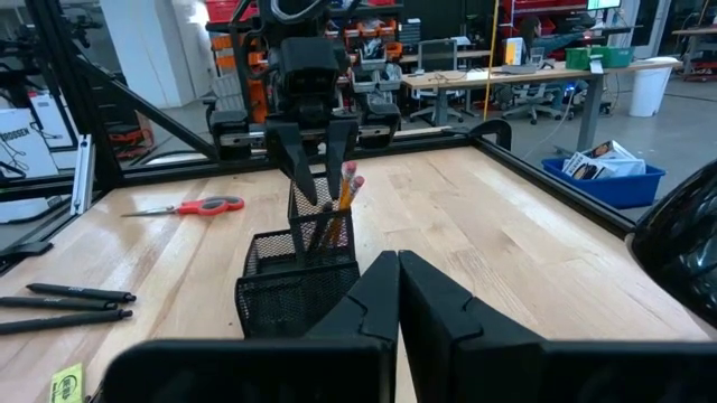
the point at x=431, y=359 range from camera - 70 millimetres
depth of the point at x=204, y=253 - 452 millimetres
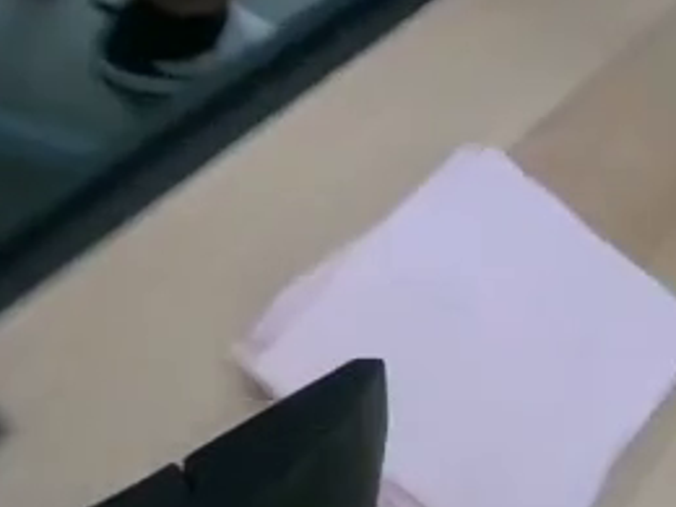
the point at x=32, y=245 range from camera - 199 millimetres
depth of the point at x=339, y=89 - 220 millimetres
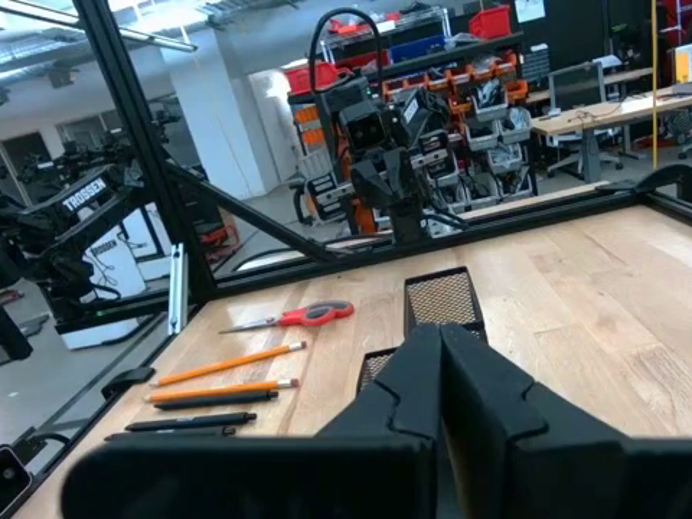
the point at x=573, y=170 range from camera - 3616 millimetres
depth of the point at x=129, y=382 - 589 millimetres
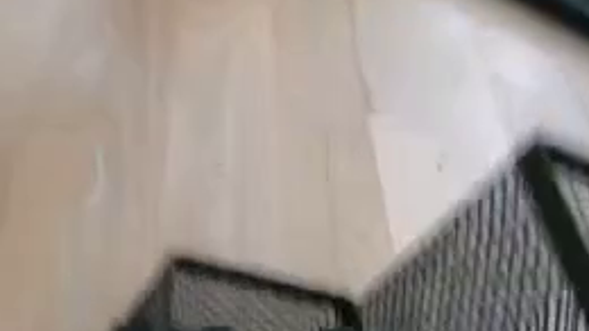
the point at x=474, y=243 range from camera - 161 millimetres
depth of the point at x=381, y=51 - 388 millimetres
